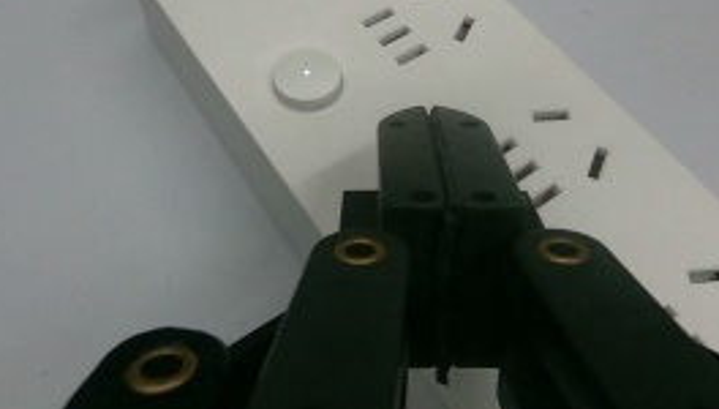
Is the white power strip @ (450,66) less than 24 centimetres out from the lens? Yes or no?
yes

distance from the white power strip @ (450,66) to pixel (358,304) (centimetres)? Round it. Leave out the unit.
8

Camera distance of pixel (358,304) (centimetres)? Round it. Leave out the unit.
7

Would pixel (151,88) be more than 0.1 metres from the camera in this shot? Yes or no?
yes

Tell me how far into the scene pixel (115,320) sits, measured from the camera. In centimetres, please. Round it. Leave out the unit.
13

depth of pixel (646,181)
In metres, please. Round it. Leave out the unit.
0.11

